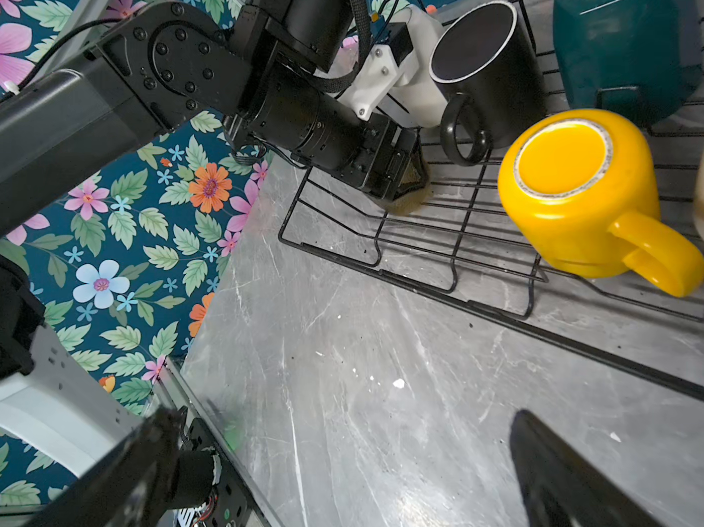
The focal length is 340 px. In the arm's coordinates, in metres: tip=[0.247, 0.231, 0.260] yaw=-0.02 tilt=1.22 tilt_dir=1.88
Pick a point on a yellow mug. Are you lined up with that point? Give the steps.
Yellow mug: pixel (575, 181)
Going straight down, the gripper lands at: (565, 465)
Gap right in the picture ~ 0.080 m
Gap up in the picture ~ 0.121 m
Picture right, in the arm's axes = (cos(yaw), sin(yaw)) = (cos(-0.02), sin(-0.02)) = (1.000, -0.020)
Picture up, in the arm's axes = (-sin(yaw), cos(yaw)) = (0.020, 1.000)
Move = gap right * picture right + gap up * picture up = 0.080 * (1.000, -0.020) + 0.121 * (0.020, 1.000) = (0.082, 0.119) m
Goal = tip + move = (0.247, 0.231) + (0.082, 0.119) = (0.329, 0.350) m
Length of the move = sqrt(0.082**2 + 0.119**2) = 0.145 m
Lined up (within 0.02 m)? 0.145 >= 0.02, so no
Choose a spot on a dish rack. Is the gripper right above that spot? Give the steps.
Dish rack: pixel (452, 252)
Going straight down, the gripper lands at: (565, 465)
Gap right in the picture ~ -0.042 m
Gap up in the picture ~ 0.187 m
Picture right, in the arm's axes = (cos(yaw), sin(yaw)) = (cos(-0.02), sin(-0.02)) = (1.000, -0.020)
Picture up, in the arm's axes = (-sin(yaw), cos(yaw)) = (0.020, 1.000)
Move = gap right * picture right + gap up * picture up = -0.042 * (1.000, -0.020) + 0.187 * (0.020, 1.000) = (-0.038, 0.188) m
Goal = tip + move = (0.247, 0.231) + (-0.038, 0.188) = (0.209, 0.419) m
Length of the move = sqrt((-0.038)**2 + 0.188**2) = 0.192 m
Lined up (within 0.02 m)? 0.192 >= 0.02, so no
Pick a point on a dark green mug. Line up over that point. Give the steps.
Dark green mug: pixel (625, 8)
Going straight down, the gripper lands at: (565, 465)
Gap right in the picture ~ 0.143 m
Gap up in the picture ~ 0.209 m
Picture right, in the arm's axes = (cos(yaw), sin(yaw)) = (cos(-0.02), sin(-0.02)) = (1.000, -0.020)
Picture up, in the arm's axes = (-sin(yaw), cos(yaw)) = (0.020, 1.000)
Move = gap right * picture right + gap up * picture up = 0.143 * (1.000, -0.020) + 0.209 * (0.020, 1.000) = (0.147, 0.206) m
Goal = tip + move = (0.247, 0.231) + (0.147, 0.206) = (0.394, 0.437) m
Length of the move = sqrt(0.147**2 + 0.206**2) = 0.253 m
Lined up already (within 0.02 m)? 0.253 >= 0.02, so no
